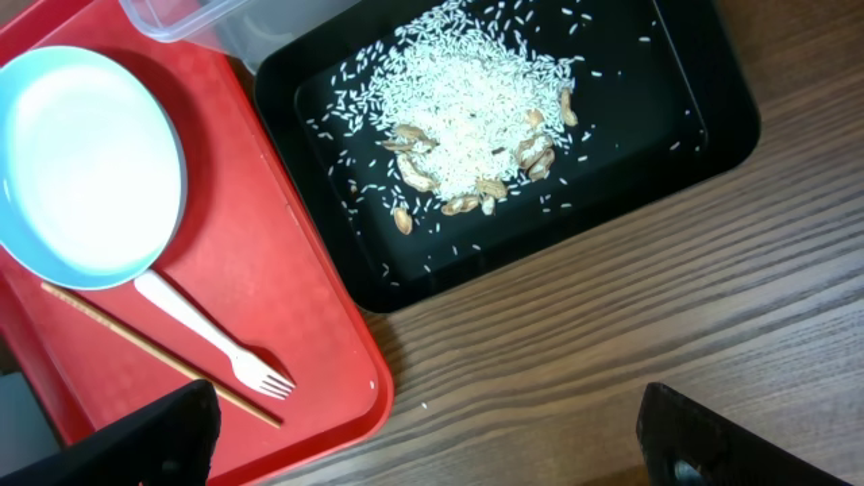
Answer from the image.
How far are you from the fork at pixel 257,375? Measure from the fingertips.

11.9 in

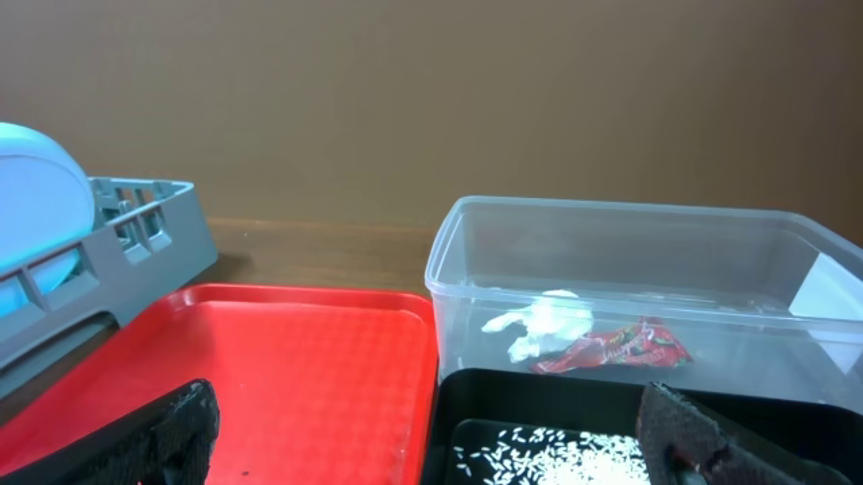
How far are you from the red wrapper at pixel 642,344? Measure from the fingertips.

9.1 in

